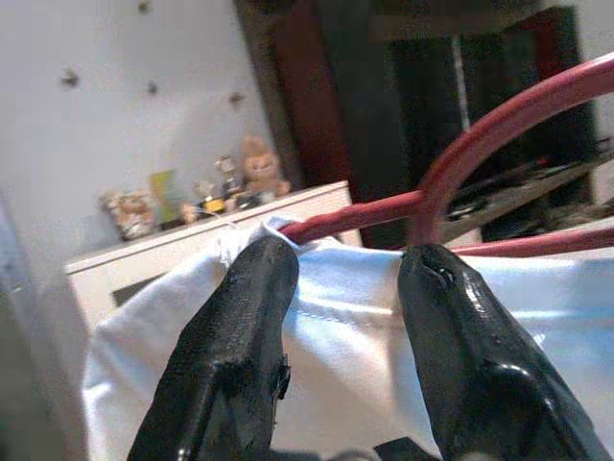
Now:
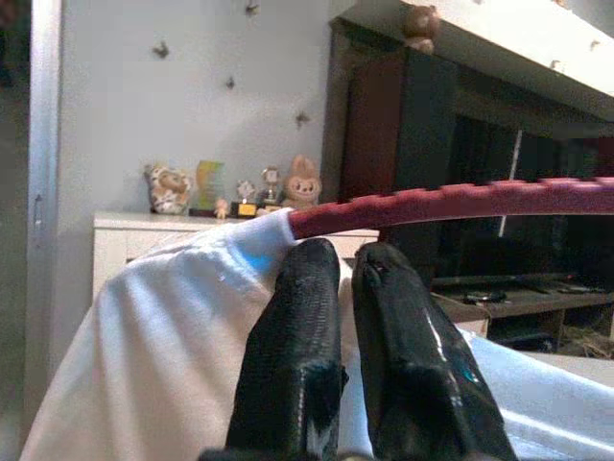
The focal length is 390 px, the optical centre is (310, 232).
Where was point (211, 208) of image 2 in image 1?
[178, 217]
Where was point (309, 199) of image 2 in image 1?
[271, 174]
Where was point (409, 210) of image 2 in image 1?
moved
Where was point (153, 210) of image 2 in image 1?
[123, 239]
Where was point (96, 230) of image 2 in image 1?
[72, 275]
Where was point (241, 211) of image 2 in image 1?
[209, 209]
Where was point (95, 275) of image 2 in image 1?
[87, 318]
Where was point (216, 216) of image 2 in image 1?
[185, 222]
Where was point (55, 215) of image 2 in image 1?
[29, 277]
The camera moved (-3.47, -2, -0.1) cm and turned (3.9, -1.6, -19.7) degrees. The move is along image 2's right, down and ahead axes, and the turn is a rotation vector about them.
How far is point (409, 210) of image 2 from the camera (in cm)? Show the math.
Match in image 1: it moved, so can't triangulate
Estimated depth ≈ 9.1 cm
